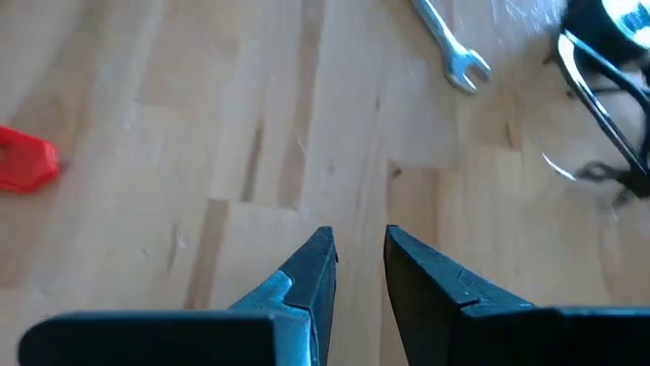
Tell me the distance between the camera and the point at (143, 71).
0.164 meters
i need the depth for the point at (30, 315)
0.125 meters
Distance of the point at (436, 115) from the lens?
0.193 meters
